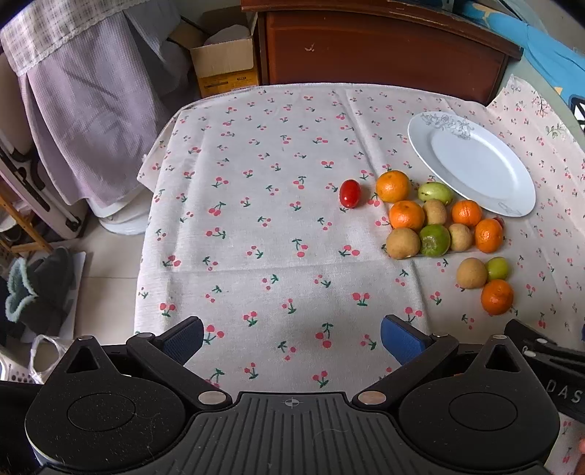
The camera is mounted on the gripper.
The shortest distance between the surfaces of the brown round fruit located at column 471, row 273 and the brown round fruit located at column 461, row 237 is 1.7 cm.
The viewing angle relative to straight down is 34 degrees.
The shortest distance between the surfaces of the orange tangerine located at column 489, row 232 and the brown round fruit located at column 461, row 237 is 1.0 cm.
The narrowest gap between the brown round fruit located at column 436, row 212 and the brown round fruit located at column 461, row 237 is 0.9 cm.
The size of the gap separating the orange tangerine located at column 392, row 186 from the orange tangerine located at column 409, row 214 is 1.0 cm.
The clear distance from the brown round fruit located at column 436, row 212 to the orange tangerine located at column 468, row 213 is 1.4 cm.
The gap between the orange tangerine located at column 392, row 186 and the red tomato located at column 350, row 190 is 1.6 cm.
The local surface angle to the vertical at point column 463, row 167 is 89 degrees.
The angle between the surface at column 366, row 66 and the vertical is 1 degree.
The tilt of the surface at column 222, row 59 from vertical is 9 degrees.
